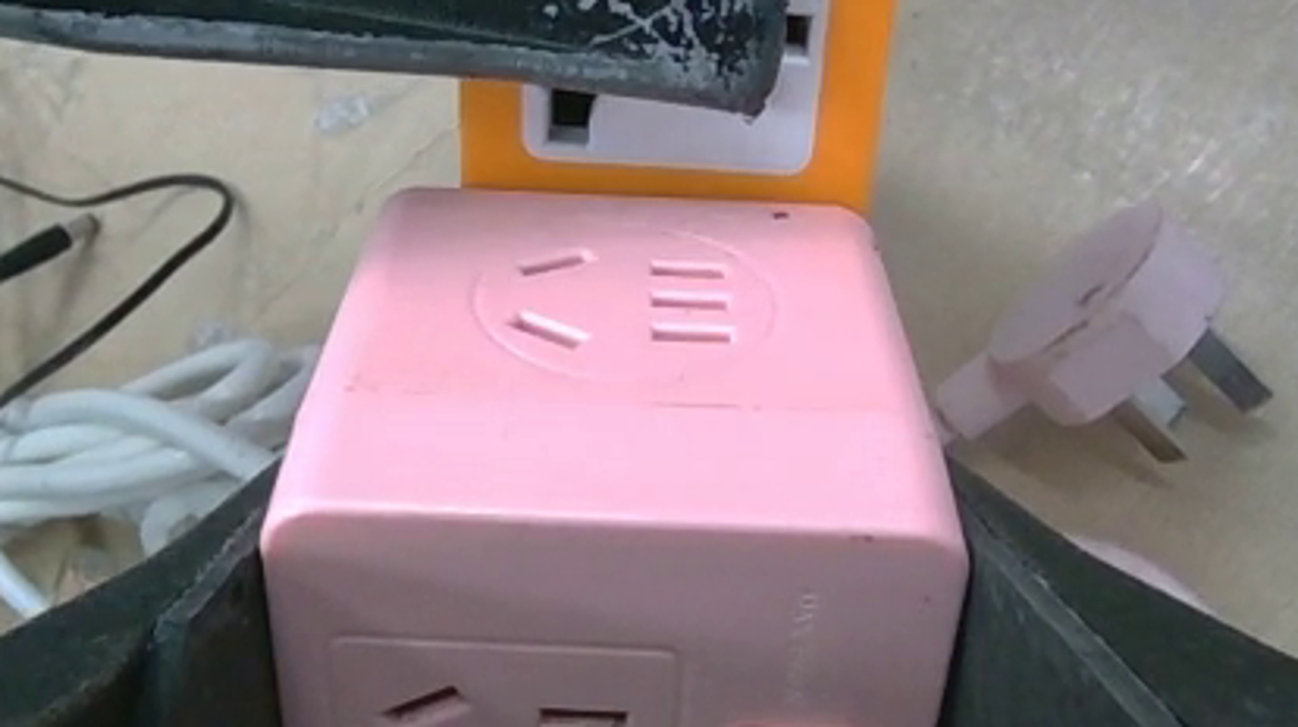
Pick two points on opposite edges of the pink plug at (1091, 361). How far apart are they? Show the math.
Physical size ≈ 3.4 cm
Edges: (1038, 282), (1157, 459)
Apparent size = √((1157 − 1038)² + (459 − 282)²) = 213 px
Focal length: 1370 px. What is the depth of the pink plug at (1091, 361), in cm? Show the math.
Distance from the camera = focal length × physical size / apparent size = 1370 × 3.4 / 213 = 21.9 cm
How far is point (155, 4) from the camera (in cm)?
12.5
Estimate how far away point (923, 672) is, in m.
0.114
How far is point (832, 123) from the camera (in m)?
0.157
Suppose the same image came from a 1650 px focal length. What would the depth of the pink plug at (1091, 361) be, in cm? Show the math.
Distance from the camera = focal length × physical size / apparent size = 1650 × 3.4 / 213 = 26.3 cm
